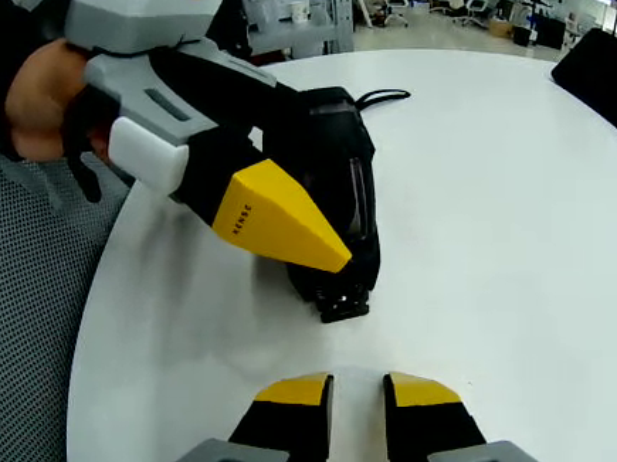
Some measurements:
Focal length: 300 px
The small end hook seen at x=343, y=305 appears at a camera distance of 5.5 inches.
Seen from the camera, the spot at pixel x=145, y=286 lies at a depth of 7.0 inches.
The real-world distance between the spot at pixel x=307, y=24 and the spot at pixel x=572, y=210 is approximately 38.4 inches.
From the look of it, the spot at pixel x=265, y=362 is 5.4 inches from the camera.
Between the spot at pixel x=566, y=99 and the spot at pixel x=434, y=55, the one that comes first in depth is the spot at pixel x=566, y=99.
The spot at pixel x=175, y=126 lies at roughly 3.4 inches from the camera.
Between the spot at pixel x=572, y=210 and the spot at pixel x=307, y=24, the nearer to the camera turns out to be the spot at pixel x=572, y=210.
